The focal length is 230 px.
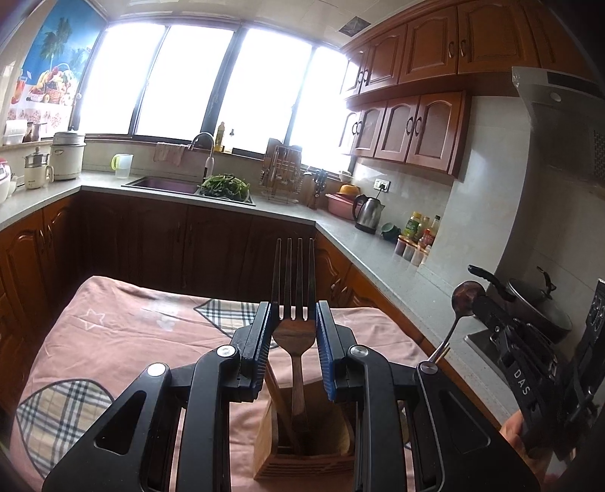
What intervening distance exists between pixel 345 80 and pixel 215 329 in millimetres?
1933

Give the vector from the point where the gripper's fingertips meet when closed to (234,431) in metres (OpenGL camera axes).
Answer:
(-0.077, -0.214, -0.108)

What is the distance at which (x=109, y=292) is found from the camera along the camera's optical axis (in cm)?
39.3

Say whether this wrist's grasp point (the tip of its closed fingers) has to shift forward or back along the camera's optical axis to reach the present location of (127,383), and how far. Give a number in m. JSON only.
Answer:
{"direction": "forward", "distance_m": 0.109}

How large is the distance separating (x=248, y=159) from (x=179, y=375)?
1.732 meters

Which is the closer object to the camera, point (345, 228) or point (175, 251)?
point (175, 251)

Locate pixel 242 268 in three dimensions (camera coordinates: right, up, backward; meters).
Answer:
(-0.286, -0.120, -1.351)

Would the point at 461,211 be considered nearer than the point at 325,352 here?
No

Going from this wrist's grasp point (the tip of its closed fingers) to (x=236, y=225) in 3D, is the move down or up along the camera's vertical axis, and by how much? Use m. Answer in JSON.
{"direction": "up", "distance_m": 0.157}

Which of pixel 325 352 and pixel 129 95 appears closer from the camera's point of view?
pixel 325 352

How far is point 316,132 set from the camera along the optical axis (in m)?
1.874

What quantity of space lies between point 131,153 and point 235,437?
6.159 ft

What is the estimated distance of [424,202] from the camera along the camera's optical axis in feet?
4.000

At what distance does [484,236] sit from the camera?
2.131 ft

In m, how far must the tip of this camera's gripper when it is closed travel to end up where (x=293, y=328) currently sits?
0.017

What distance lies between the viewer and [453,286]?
76.5cm

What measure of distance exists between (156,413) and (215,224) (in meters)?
1.229

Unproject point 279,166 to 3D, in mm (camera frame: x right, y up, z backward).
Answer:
(-82, 559, -1534)

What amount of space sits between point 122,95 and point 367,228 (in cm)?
225.9

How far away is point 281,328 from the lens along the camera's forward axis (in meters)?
0.116

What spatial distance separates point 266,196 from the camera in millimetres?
1625

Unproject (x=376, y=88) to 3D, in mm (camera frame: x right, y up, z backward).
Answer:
(514, 969, -1105)

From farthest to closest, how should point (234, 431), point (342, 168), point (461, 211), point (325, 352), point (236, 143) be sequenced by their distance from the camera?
point (342, 168), point (236, 143), point (461, 211), point (234, 431), point (325, 352)

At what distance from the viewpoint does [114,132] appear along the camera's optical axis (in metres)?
1.378

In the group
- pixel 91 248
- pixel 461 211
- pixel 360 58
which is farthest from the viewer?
pixel 360 58

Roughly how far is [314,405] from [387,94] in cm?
151.4

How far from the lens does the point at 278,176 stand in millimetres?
1558
